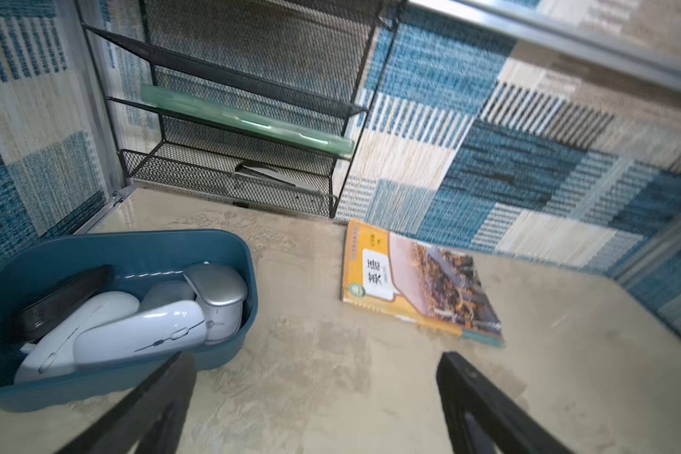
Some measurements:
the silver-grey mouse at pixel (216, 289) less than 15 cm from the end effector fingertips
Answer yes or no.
No.
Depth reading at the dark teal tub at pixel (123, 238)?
Roughly 32.3 cm from the viewpoint.
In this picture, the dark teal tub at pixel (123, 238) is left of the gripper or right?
Left, I think.
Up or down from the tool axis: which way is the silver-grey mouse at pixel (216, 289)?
Shift down.
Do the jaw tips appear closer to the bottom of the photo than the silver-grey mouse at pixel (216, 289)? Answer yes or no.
Yes.
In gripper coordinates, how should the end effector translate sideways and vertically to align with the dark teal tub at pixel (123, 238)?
Shift 24.7 cm to the left and 7.9 cm down.
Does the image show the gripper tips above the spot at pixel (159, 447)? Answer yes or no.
Yes.
